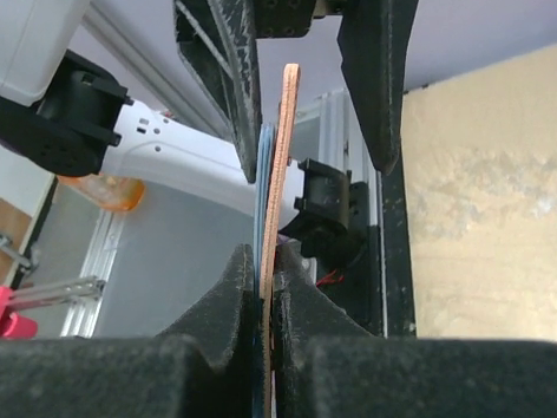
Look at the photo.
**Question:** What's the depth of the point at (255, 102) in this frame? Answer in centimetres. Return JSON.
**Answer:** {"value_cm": 15}

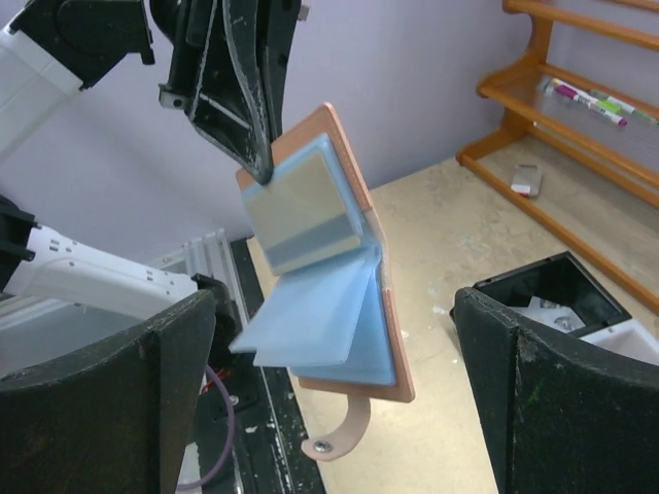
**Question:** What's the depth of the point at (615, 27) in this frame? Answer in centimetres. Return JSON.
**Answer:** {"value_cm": 52}

